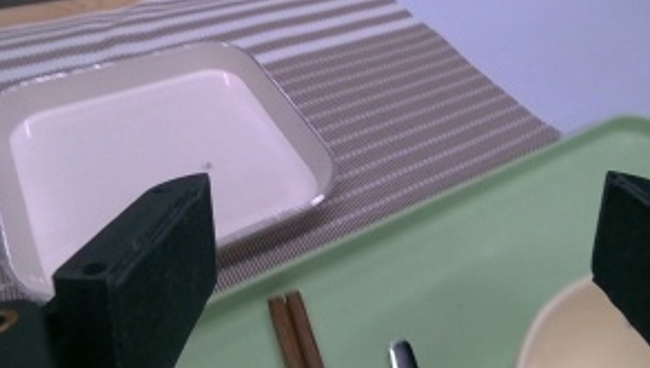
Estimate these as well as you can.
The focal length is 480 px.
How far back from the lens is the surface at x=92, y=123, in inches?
~11.1 in
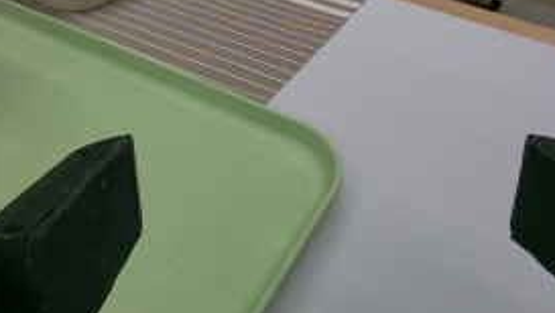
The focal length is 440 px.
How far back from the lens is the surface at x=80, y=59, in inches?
~10.6 in
